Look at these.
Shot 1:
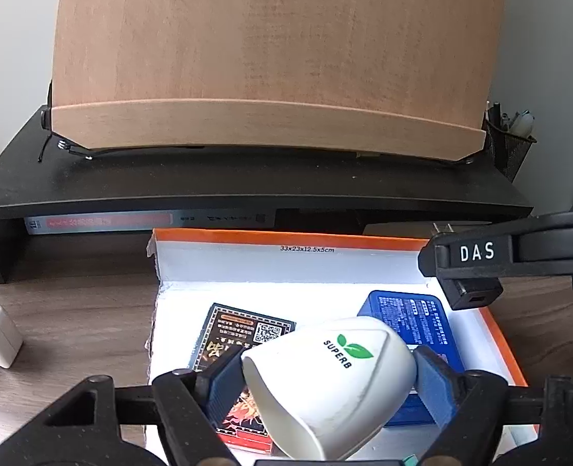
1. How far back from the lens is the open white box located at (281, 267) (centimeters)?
about 28.3 centimeters
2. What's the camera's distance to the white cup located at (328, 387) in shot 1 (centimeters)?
about 10.6 centimeters
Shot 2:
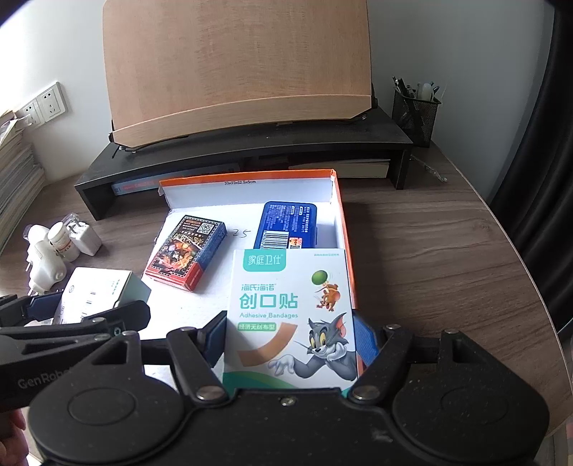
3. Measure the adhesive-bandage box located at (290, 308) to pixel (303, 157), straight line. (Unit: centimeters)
about 25.4 centimeters
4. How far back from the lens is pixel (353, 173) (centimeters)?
about 35.9 centimeters
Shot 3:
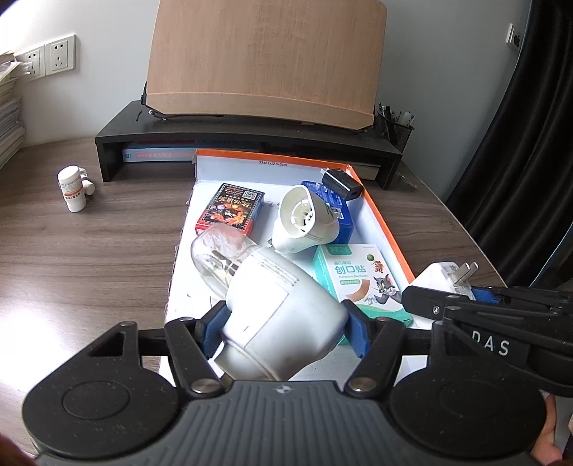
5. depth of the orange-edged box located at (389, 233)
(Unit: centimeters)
about 27.8 centimeters
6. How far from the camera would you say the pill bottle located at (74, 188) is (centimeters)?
about 25.6 centimeters
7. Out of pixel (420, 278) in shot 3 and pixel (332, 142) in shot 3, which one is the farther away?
pixel (332, 142) in shot 3
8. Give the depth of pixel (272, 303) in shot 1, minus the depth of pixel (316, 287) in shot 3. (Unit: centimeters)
15.6 centimeters
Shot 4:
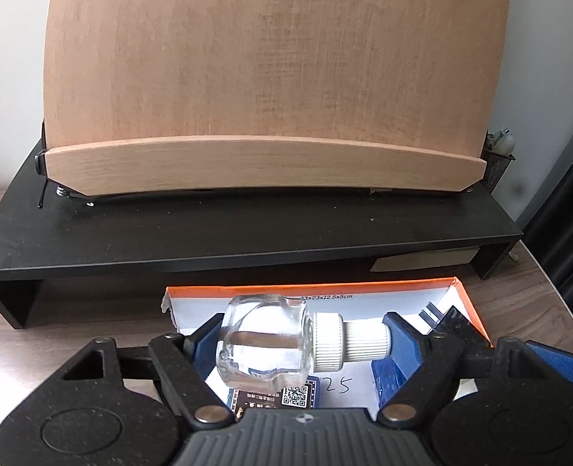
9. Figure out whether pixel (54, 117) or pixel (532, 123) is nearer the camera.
pixel (54, 117)
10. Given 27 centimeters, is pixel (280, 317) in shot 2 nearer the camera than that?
yes
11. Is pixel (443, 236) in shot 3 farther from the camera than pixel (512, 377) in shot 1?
yes
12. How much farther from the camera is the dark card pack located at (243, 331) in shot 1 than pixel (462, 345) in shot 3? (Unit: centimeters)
15.9 centimeters
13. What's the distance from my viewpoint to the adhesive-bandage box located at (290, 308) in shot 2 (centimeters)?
about 12.9 centimeters
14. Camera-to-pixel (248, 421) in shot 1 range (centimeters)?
about 18.6 centimeters
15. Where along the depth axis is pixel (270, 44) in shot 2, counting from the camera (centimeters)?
about 27.2 centimeters
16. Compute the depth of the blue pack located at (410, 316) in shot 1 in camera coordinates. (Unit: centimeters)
about 23.8 centimeters
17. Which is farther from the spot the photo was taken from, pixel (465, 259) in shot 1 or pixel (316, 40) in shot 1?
pixel (316, 40) in shot 1
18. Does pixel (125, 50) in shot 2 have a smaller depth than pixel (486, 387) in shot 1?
no
